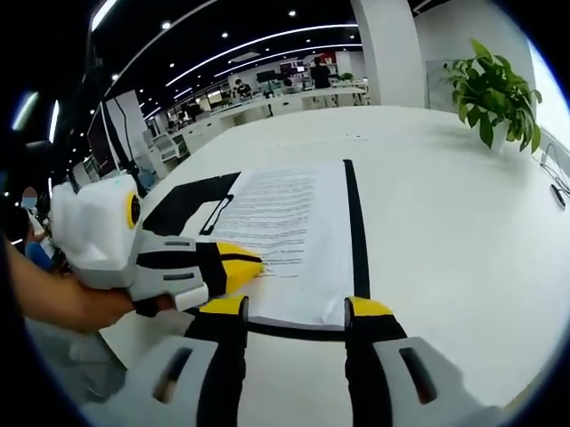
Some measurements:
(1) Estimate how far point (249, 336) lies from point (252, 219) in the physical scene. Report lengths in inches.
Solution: 6.0 in
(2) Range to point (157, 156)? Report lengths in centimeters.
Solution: 263.5 cm
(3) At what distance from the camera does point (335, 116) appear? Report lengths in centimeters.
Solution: 68.3 cm
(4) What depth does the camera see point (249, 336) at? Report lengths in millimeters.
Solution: 142 mm
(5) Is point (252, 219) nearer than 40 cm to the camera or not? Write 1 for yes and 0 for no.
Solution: 1
